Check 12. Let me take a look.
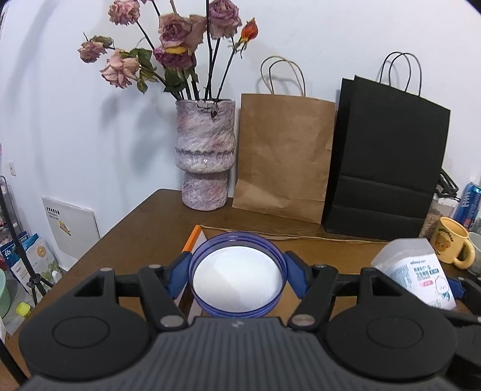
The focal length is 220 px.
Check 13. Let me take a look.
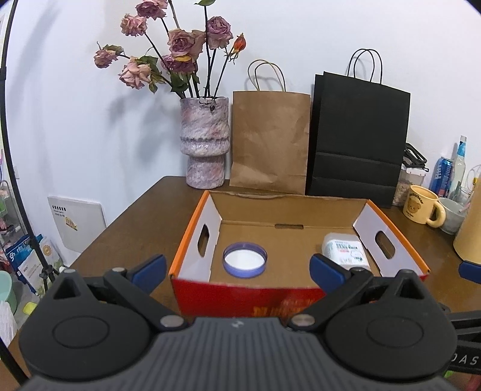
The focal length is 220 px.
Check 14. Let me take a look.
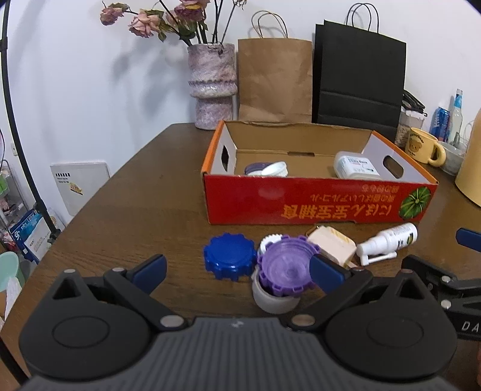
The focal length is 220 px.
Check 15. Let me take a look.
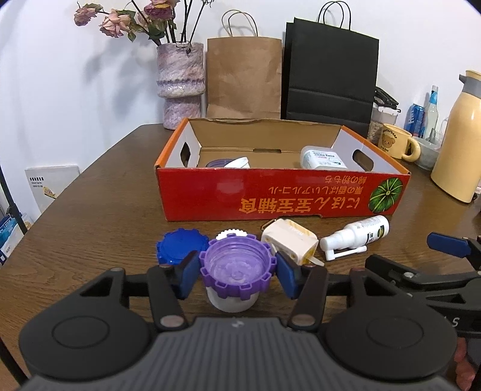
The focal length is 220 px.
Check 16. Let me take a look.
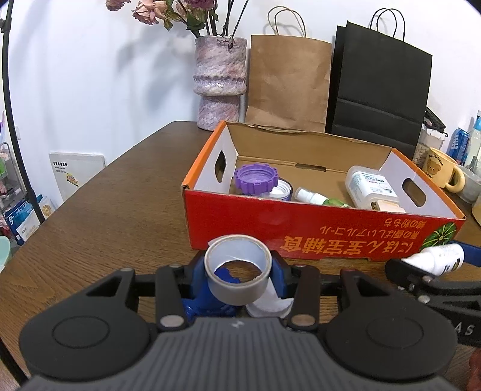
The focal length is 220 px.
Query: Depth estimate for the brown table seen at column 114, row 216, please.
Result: It's 26 centimetres away.
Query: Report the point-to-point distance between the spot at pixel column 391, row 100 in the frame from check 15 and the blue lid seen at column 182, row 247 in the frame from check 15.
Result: Around 69 centimetres.
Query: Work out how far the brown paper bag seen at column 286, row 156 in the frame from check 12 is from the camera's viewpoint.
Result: I'd estimate 47 centimetres.
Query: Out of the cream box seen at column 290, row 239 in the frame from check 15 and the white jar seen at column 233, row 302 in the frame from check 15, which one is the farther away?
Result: The cream box is the farther one.
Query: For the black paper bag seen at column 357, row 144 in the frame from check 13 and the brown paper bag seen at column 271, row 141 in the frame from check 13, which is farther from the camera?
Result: Probably the brown paper bag.
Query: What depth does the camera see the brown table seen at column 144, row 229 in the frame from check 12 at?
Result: Close to 43 centimetres.
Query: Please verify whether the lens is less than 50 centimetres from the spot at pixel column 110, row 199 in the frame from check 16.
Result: yes
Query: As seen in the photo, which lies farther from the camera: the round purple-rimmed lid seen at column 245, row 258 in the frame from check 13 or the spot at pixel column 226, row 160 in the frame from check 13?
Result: Farther: the spot at pixel column 226, row 160 in the frame from check 13
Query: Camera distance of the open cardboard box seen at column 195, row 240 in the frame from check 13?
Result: It's roughly 31 centimetres from the lens.
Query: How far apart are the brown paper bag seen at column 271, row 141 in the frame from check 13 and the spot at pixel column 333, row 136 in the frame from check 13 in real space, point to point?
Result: I'd say 16 centimetres.
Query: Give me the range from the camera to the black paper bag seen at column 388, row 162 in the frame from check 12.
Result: Looks like 39 centimetres.
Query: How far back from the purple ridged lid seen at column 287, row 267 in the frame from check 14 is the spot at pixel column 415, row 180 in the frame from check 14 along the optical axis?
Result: The gap is 11 centimetres.
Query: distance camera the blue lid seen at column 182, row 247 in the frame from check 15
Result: About 21 centimetres.
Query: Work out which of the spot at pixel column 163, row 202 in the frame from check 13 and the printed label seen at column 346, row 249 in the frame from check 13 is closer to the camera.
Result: The printed label seen at column 346, row 249 in the frame from check 13 is nearer.
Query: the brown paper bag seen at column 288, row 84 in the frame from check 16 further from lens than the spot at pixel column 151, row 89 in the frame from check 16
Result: no
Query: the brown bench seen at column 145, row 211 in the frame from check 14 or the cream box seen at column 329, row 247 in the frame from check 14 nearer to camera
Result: The cream box is the nearer one.
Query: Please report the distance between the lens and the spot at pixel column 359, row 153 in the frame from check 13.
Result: The camera is 51 centimetres from the spot at pixel column 359, row 153 in the frame from check 13.
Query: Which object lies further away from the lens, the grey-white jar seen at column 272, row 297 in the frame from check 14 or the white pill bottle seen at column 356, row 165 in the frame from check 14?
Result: The white pill bottle is the more distant one.
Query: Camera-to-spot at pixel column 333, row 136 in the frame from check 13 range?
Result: 51 centimetres or so.
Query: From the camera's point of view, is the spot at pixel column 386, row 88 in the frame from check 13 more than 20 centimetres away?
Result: yes
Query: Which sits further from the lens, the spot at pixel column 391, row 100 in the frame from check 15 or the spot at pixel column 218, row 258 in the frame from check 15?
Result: The spot at pixel column 391, row 100 in the frame from check 15 is further.
